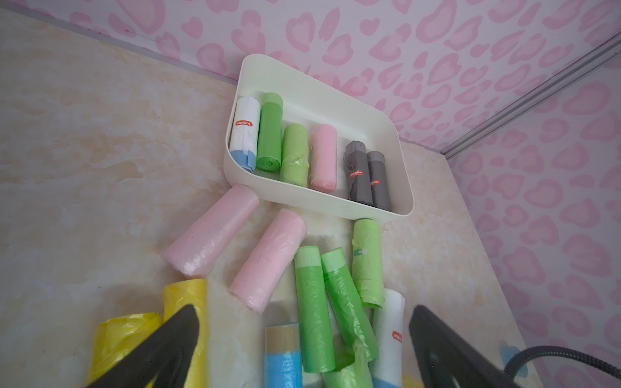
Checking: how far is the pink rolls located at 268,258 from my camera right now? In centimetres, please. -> 28.3
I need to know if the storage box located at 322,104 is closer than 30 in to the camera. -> Yes.
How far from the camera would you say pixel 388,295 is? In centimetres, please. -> 34.8
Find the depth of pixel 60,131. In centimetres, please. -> 28.0
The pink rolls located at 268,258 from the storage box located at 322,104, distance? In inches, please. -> 13.7
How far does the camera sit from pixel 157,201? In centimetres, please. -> 29.6
